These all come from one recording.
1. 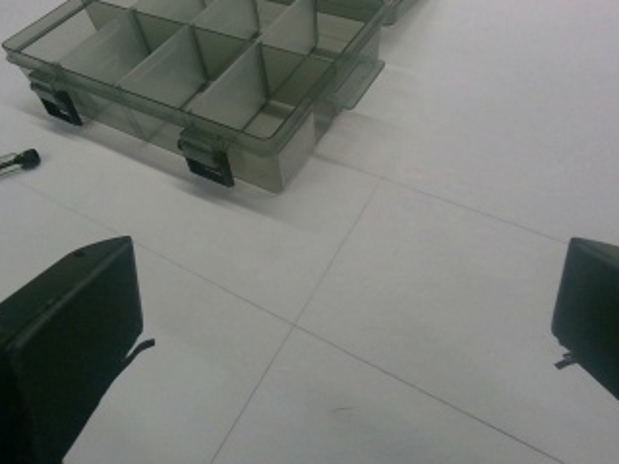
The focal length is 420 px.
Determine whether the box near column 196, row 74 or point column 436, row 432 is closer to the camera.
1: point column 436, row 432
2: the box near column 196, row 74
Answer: 1
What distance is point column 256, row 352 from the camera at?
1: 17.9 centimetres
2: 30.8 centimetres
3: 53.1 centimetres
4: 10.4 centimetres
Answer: 1
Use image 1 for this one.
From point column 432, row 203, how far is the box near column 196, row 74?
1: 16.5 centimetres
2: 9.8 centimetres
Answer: 1
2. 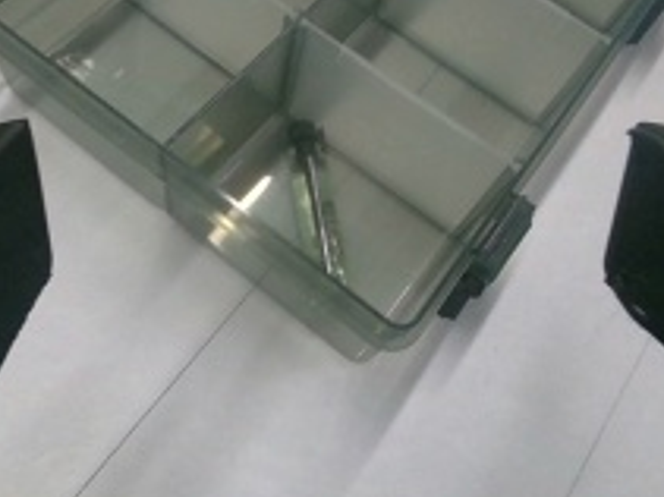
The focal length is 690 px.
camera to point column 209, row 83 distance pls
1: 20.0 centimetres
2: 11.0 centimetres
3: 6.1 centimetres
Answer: 1
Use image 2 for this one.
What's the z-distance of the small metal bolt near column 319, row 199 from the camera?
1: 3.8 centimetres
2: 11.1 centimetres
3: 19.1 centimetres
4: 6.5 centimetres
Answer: 3
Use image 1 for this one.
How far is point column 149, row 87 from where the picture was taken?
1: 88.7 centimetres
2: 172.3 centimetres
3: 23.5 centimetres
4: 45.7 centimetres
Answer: 3
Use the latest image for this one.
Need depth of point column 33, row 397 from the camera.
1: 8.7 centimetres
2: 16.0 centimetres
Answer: 2
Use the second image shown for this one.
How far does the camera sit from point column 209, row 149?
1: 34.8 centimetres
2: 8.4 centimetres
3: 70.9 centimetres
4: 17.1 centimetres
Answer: 4
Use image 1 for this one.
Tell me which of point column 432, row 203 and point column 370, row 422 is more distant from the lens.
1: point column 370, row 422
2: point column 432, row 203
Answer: 2
